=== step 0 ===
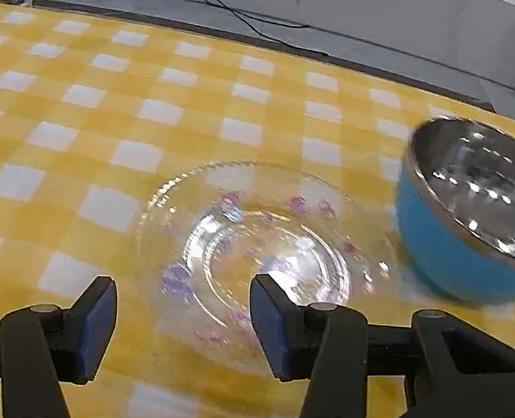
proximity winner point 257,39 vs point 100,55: point 100,55
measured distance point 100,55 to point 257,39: 1.066 m
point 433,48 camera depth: 1.522 m
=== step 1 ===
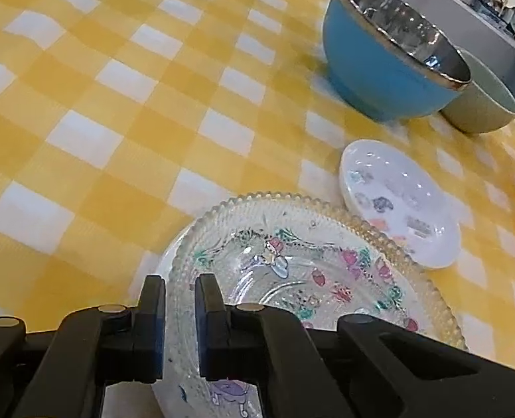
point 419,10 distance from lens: 1.568 m
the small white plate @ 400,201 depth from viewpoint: 0.307 m
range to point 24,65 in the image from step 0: 0.367 m
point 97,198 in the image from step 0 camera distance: 0.279 m
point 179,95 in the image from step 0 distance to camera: 0.376 m
